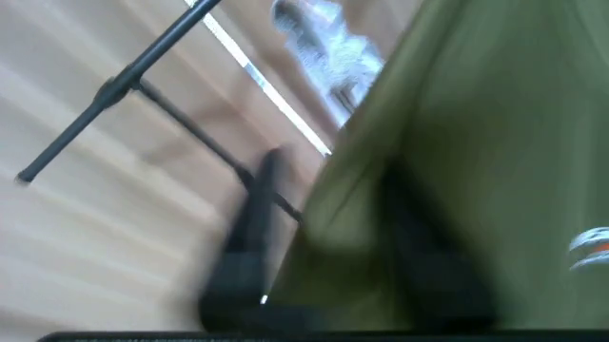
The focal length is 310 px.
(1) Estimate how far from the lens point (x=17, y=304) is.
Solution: Depth: 1135 millimetres.
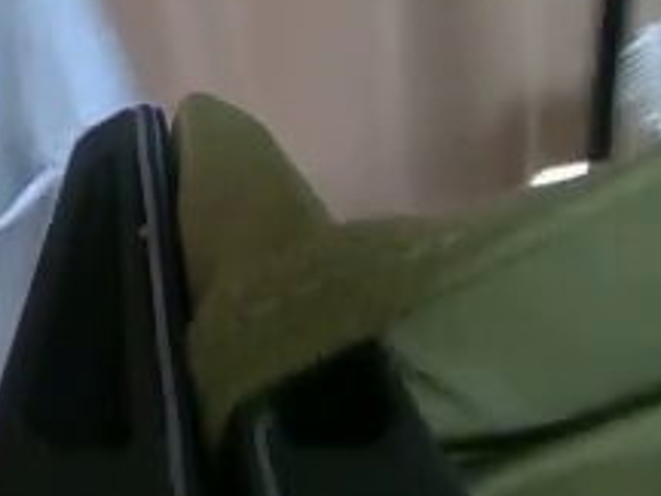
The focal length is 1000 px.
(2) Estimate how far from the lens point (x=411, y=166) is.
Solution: Depth: 1135 millimetres.
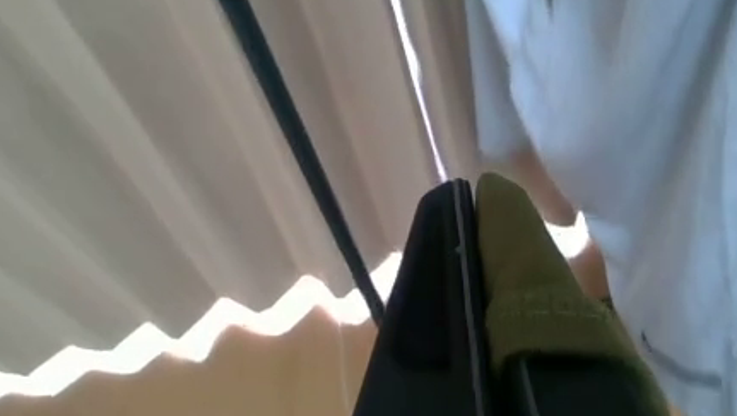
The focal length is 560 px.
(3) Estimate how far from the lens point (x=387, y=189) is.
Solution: Depth: 1016 millimetres.
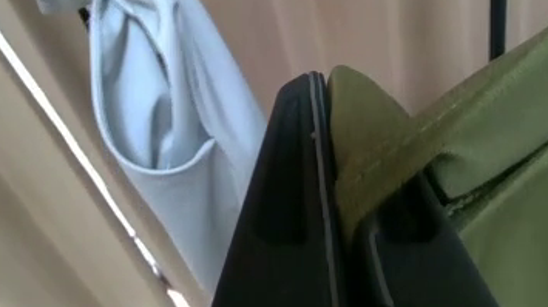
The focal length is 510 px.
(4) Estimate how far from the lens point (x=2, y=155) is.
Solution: Depth: 788 millimetres.
